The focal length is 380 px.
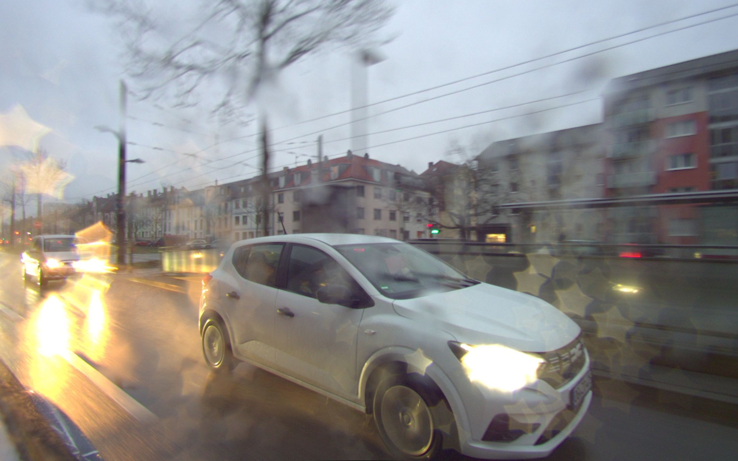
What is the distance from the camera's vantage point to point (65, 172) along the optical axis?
37251 millimetres

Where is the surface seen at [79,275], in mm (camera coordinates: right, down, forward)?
(-9841, 1556, 13317)

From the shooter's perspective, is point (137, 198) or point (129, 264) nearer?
point (137, 198)

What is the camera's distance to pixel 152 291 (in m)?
10.4

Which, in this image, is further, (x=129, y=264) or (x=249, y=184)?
(x=249, y=184)

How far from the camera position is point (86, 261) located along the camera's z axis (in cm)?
1365

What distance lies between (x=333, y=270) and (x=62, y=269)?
12918 mm

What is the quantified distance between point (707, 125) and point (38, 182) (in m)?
58.0

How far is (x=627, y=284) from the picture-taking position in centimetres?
412

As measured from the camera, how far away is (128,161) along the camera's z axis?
1762 centimetres

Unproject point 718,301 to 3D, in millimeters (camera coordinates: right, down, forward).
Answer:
(3382, 672, 3648)

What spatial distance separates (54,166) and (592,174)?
53.0m

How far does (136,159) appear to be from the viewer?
1789cm

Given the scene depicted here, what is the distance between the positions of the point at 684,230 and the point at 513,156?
112ft

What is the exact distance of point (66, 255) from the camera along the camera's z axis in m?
13.2

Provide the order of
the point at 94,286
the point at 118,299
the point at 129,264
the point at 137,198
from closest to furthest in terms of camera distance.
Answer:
the point at 118,299, the point at 94,286, the point at 137,198, the point at 129,264

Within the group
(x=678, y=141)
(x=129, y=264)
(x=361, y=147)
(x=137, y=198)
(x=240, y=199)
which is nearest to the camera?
(x=361, y=147)

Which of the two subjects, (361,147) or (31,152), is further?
(31,152)

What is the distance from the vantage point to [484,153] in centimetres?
1883

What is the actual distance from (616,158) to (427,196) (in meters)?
17.9

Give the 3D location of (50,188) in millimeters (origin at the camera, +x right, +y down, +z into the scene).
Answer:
(-29557, -3702, 36198)

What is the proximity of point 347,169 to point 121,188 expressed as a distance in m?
40.2

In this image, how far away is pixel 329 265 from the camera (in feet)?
15.2
